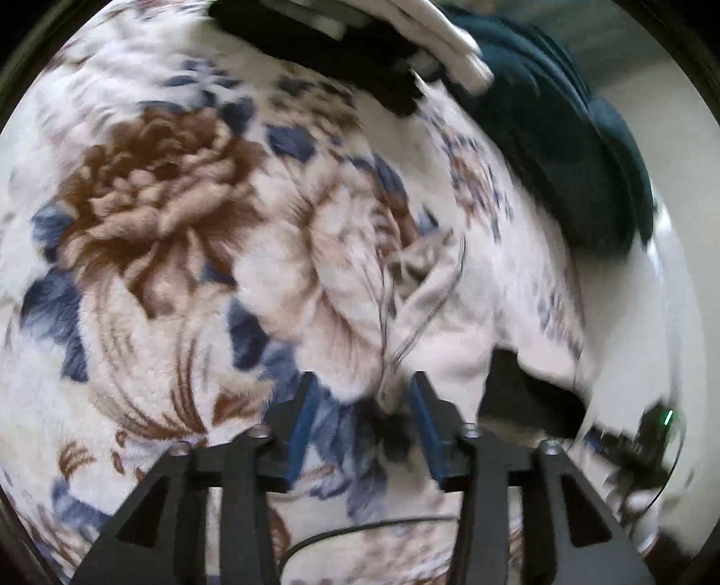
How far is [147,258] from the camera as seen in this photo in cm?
10.7

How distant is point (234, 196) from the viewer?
0.476 ft

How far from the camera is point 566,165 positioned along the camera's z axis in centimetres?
44.4

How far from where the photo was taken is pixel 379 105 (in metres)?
0.269

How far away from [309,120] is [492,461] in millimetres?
257

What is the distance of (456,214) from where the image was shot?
0.295 metres

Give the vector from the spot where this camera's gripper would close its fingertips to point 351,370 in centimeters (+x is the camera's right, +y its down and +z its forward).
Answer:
(-0.6, 0.7, 3.5)

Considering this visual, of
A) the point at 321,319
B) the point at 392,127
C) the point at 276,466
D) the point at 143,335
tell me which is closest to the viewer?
the point at 276,466

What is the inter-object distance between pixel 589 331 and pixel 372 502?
0.887 metres

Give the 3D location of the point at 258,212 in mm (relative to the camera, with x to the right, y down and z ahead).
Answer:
(-64, -56, 153)

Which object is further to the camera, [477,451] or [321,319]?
[321,319]

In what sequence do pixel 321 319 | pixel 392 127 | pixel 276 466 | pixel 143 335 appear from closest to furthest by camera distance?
pixel 276 466 < pixel 143 335 < pixel 321 319 < pixel 392 127

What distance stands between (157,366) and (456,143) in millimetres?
441

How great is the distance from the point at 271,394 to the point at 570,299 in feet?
2.327

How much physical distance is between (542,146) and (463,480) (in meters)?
0.661

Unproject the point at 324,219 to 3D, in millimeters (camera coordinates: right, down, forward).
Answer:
(-26, -59, 185)

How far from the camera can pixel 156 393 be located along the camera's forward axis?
0.315 feet

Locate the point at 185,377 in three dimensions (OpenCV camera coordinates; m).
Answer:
(-0.085, 0.035, 0.107)

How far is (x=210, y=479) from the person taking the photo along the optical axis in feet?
0.200

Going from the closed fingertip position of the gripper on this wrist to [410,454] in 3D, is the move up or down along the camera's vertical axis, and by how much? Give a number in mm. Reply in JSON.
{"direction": "down", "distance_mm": 74}

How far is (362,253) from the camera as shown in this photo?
200 mm

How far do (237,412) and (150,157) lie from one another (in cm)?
15.8

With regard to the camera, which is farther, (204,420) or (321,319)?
(321,319)

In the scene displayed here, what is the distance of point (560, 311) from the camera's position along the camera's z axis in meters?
0.462

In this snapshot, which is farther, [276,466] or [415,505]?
[415,505]

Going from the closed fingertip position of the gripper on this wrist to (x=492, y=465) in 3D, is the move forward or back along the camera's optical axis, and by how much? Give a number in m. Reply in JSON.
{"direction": "back", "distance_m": 0.071}

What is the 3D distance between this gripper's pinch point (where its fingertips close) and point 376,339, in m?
0.056
